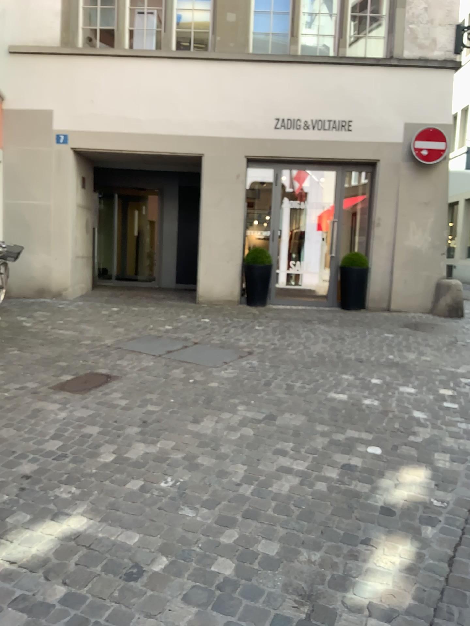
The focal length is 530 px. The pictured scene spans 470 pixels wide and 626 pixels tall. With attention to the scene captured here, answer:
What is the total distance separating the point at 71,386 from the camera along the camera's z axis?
4.23 metres

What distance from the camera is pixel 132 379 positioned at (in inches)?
178

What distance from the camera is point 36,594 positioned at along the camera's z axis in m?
1.94

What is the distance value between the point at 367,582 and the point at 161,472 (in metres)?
1.24

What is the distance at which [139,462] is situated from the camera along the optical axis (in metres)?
2.95

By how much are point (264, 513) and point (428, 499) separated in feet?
2.85

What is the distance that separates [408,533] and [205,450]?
1245 mm

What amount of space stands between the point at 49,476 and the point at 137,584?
1012 mm

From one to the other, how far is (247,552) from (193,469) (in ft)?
2.52

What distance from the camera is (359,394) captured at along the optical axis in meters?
4.26

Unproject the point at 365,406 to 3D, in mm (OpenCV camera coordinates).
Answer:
(975, 718, 3975)

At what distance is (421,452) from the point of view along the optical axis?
126 inches

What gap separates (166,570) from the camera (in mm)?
2074

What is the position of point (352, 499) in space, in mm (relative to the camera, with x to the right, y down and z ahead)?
(587, 946, 2645)

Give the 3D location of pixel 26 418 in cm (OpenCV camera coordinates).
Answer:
(-142, 73, 356)

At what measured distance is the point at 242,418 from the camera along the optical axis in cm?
368

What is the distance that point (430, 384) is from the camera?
452cm
